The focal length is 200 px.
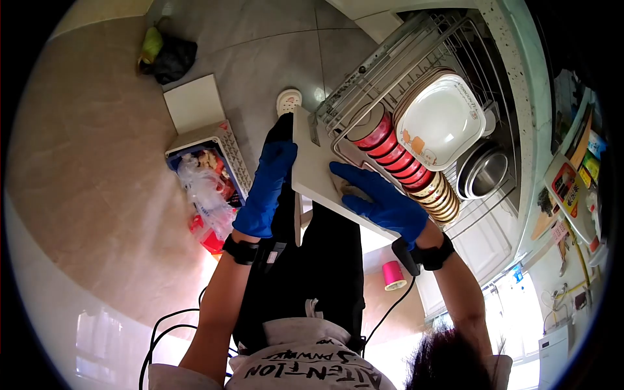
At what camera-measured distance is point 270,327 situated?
0.298 m

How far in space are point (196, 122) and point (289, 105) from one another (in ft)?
1.507

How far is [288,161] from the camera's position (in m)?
0.276

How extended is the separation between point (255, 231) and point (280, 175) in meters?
0.085

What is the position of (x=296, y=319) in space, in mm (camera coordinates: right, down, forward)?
(-21, 218, 308)

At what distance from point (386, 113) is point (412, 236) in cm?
25.3

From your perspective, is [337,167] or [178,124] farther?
[178,124]

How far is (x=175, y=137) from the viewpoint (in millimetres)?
805

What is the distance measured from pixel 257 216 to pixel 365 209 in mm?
145

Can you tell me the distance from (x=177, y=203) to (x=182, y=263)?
0.287 metres

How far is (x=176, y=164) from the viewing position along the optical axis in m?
0.775

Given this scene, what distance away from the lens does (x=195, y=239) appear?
918mm

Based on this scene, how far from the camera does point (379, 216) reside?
24.9 cm

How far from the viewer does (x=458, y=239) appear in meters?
1.224

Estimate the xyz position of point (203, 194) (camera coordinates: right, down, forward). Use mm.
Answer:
(-496, -12, 848)

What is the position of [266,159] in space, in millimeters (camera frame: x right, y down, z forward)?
(-63, -55, 288)

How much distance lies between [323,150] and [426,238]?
0.231 m

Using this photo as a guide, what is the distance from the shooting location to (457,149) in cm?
33.8

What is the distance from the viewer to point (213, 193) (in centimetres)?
87.3
